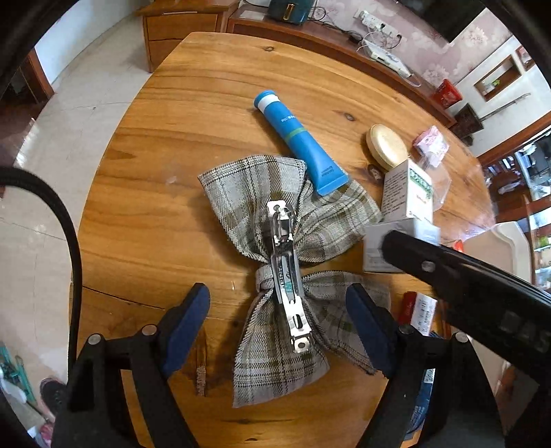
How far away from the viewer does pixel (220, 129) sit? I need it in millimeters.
143 mm.

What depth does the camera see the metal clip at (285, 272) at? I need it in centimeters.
10.7 cm.

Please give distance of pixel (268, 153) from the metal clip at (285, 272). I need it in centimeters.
8.8 cm.

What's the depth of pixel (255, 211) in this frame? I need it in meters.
0.112 m.

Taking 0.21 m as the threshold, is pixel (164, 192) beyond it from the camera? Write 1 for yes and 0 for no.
0

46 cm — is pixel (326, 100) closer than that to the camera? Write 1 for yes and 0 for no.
1

